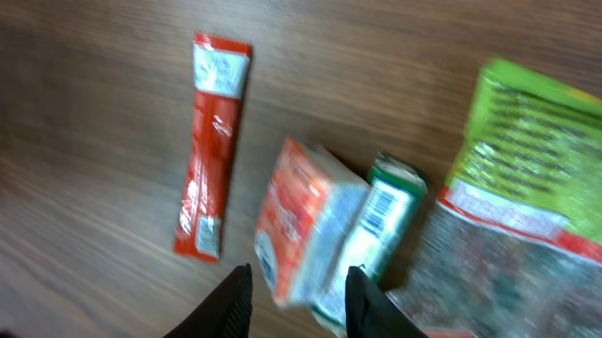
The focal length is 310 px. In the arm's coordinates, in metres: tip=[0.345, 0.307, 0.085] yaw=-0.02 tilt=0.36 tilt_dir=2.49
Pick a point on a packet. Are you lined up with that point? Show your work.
Packet: pixel (222, 54)
Going straight down, the gripper lands at: (328, 223)
Offset right in the image ≈ -0.076 m
Offset up in the image ≈ 0.082 m
Image right, in the arm's axes = (cos(yaw), sin(yaw)) = (cos(-0.02), sin(-0.02)) = (1.000, -0.020)
Image up, in the arm's axes = (-sin(yaw), cos(yaw)) = (0.020, 1.000)
Move = offset right × image right + offset up × image up = -0.076 × (1.000, -0.020) + 0.082 × (0.020, 1.000) = (-0.074, 0.084) m
New position = tip + move = (0.345, 0.307) + (-0.074, 0.084) = (0.271, 0.391) m
Distance to move = √((-0.074)² + 0.084²) = 0.112 m
Lined up (within 0.02 m)? 0.112 ≥ 0.02, so no
